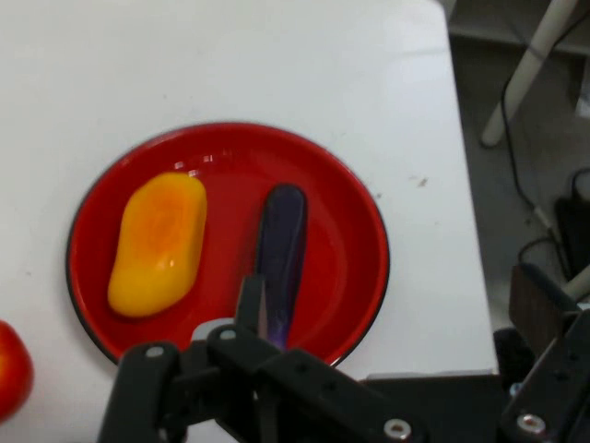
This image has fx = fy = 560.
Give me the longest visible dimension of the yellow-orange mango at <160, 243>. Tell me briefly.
Estimated 4.6 inches.

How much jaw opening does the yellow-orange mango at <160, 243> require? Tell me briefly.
Roughly 2.4 inches.

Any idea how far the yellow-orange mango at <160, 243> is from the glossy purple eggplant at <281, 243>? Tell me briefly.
They're about 3.5 inches apart.

